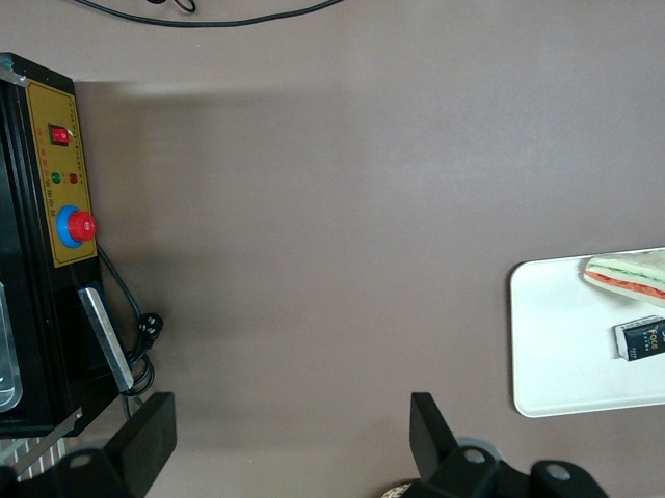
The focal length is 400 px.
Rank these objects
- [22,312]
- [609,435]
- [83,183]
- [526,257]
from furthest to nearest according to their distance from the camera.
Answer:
[609,435] → [526,257] → [83,183] → [22,312]

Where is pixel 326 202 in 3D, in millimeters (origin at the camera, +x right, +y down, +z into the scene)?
(-13, -75, 587)

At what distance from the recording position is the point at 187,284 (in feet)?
1.952

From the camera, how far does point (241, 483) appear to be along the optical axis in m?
0.648

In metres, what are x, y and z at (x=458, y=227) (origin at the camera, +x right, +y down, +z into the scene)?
(0.183, -0.040, 0.599)

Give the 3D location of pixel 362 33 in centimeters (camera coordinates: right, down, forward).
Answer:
(3.7, -30.6, 55.4)

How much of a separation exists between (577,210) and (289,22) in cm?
49.6

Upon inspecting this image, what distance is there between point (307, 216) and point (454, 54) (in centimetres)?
30.8

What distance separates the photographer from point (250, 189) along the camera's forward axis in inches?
22.79

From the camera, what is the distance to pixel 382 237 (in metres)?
0.597

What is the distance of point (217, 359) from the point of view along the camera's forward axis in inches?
24.24

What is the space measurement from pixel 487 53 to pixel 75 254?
61.5 centimetres

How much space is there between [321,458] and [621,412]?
0.495 metres

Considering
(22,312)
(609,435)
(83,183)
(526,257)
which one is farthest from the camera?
(609,435)

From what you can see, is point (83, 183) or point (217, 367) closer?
point (83, 183)

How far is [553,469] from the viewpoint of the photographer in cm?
9.0

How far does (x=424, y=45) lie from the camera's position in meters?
0.558

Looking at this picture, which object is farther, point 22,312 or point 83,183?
point 83,183

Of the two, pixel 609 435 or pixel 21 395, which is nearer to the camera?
pixel 21 395

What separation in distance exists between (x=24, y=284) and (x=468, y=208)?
0.566 m

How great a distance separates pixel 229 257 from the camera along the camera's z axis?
1.941 feet

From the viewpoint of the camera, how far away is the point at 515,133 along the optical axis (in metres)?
0.581

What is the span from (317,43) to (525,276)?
1.492 feet
